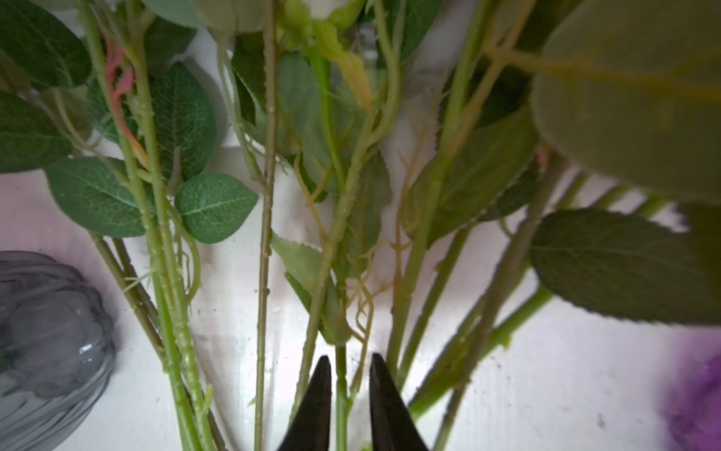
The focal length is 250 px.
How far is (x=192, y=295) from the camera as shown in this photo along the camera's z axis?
4.88 inches

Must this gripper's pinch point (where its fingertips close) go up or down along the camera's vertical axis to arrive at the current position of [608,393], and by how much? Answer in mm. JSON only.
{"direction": "down", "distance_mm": 26}

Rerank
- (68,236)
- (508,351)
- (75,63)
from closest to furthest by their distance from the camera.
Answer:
1. (75,63)
2. (508,351)
3. (68,236)

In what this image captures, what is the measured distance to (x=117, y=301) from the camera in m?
0.147

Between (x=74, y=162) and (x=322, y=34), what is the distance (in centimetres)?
11.3

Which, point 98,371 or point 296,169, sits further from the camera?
point 98,371

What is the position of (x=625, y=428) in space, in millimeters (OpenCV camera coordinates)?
(136, 92, 122)

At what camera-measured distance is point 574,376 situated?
123mm

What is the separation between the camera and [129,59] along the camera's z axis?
0.096 m

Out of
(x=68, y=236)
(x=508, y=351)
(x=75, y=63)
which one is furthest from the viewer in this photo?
(x=68, y=236)

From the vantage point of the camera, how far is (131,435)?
153 mm

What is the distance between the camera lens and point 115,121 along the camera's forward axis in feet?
0.336

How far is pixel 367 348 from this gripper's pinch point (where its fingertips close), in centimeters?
4.1

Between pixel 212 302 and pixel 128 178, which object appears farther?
pixel 212 302

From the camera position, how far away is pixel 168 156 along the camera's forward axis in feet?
0.371

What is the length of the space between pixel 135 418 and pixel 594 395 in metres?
0.252

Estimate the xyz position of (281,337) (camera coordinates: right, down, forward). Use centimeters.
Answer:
(-3.5, 5.8, 13.8)

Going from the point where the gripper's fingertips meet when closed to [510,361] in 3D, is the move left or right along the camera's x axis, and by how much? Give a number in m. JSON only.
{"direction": "right", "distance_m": 0.083}

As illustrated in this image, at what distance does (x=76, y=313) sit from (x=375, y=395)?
154mm

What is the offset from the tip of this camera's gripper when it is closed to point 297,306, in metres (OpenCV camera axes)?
(-0.025, -0.010, 0.041)

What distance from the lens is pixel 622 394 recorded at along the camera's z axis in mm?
121

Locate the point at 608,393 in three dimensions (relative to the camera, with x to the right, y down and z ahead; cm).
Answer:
(12.7, 7.6, 12.2)

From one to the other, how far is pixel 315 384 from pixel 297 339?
0.207 ft

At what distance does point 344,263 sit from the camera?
10.6 cm

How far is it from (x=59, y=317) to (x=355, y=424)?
0.510 feet

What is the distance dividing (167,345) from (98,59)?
4.61 inches
